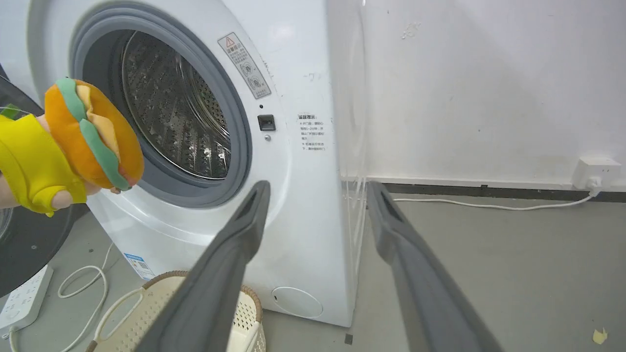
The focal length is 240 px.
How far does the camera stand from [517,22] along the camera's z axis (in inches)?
22.39

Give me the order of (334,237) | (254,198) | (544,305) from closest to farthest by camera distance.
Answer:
(254,198)
(334,237)
(544,305)

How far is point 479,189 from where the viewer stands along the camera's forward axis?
0.795m

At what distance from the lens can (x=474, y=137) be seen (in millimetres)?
732

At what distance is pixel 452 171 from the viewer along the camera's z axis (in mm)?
804

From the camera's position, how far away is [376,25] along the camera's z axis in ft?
2.163

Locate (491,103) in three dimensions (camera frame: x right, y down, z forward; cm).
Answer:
(51.9, -20.4, 67.3)

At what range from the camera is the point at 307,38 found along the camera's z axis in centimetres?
23.9

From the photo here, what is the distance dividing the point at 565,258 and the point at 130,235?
108.9 cm

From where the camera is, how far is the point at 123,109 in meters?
0.476

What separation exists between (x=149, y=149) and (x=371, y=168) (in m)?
0.685

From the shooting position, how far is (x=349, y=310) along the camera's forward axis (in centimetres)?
48.0

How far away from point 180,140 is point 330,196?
441mm

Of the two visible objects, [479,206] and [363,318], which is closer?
[363,318]

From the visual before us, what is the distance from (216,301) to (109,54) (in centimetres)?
52.4

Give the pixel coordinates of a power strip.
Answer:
[24, 298]

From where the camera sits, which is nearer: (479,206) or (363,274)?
(363,274)

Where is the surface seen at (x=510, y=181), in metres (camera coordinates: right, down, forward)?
(0.652, 0.024, 0.762)
